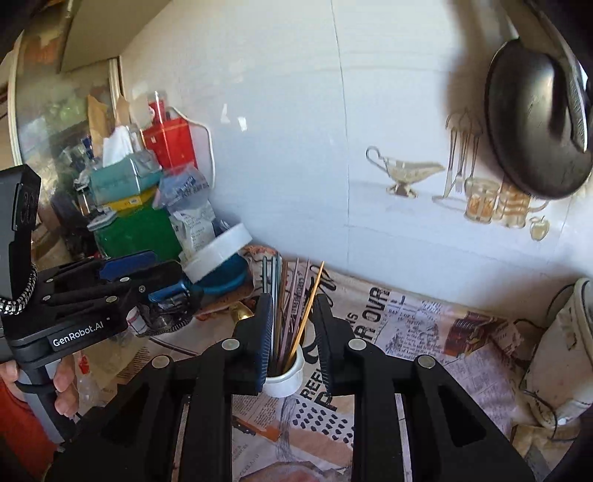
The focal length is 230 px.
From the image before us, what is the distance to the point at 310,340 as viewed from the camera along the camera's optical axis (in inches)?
16.65

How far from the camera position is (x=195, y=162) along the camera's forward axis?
567mm

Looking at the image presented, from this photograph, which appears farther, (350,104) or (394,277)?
(394,277)

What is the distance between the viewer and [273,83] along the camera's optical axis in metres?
0.348

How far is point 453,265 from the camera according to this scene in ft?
1.144

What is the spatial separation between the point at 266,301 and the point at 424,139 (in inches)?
12.94

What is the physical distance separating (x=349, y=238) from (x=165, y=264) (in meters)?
0.372

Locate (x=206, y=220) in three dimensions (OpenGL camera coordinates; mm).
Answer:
(-197, 59, -514)

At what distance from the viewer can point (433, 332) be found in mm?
383

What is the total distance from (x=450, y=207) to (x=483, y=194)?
6.6 cm

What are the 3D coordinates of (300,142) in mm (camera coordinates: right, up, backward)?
(20, 190, -396)

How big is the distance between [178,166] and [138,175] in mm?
111

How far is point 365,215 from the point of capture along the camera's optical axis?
40.5 centimetres

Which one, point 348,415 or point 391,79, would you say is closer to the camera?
point 391,79

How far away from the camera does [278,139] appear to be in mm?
414

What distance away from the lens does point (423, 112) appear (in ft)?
0.831

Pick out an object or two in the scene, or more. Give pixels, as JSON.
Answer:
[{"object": "white cooker", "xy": [563, 352]}]

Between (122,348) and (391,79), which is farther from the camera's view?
(122,348)
